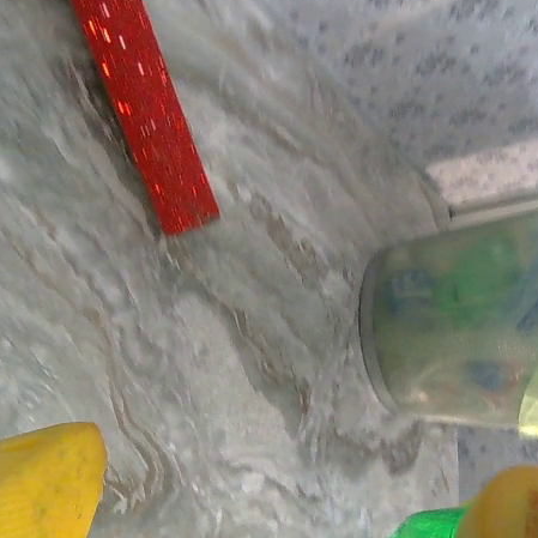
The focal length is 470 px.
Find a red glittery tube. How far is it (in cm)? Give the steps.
Pixel: (110, 8)
Edges: (116, 111), (173, 88)
Size in pixels = √((173 − 116)² + (111 − 88)²) = 61 px
True size ≈ 3.6 cm
Distance from the camera = focal length × true size ÷ size in pixels = 470 × 3.6 ÷ 61 = 27.7 cm
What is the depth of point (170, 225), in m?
0.299
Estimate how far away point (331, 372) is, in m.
0.456
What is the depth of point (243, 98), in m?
0.405
